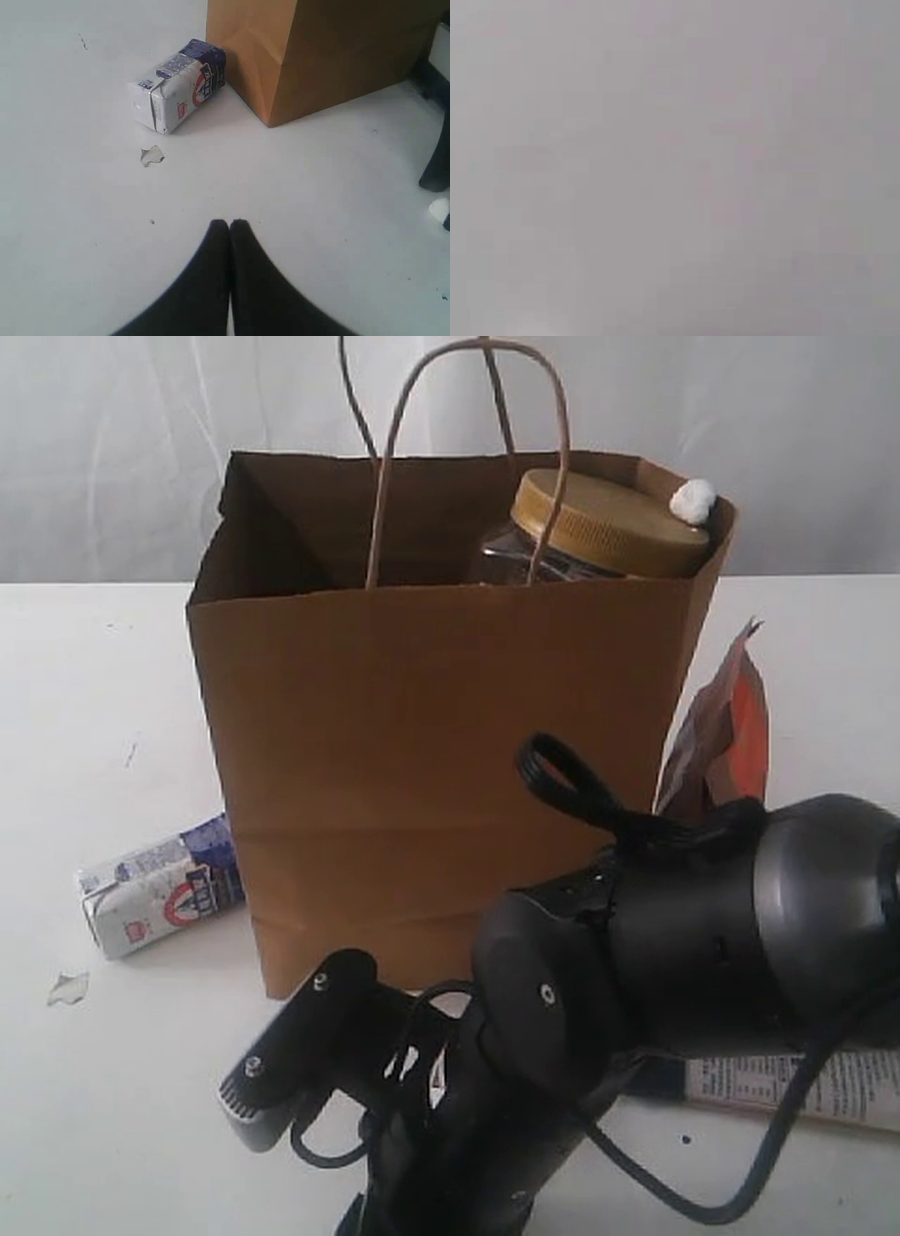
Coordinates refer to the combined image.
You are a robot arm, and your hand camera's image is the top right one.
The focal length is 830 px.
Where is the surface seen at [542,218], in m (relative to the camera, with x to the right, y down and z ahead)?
(-0.020, 0.008, 0.126)

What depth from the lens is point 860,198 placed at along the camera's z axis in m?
0.13

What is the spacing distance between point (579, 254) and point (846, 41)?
0.163ft

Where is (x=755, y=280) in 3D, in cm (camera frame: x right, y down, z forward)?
(1.2, 1.7, 12.7)

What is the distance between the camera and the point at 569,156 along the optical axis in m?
0.12

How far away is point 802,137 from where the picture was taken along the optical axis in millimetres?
126

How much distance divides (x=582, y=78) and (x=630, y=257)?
0.03 m

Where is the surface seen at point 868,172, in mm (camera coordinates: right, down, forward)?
(27, 1, 126)

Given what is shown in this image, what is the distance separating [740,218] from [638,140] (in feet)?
0.06

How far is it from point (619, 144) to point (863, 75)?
0.04 meters

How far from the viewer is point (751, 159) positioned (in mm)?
126

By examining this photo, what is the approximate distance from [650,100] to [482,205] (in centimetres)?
3.0

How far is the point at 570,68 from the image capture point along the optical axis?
0.12m

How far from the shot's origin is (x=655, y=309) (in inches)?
4.98

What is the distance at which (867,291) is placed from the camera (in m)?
0.13

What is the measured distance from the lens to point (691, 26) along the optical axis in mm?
125

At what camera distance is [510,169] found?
0.411 ft
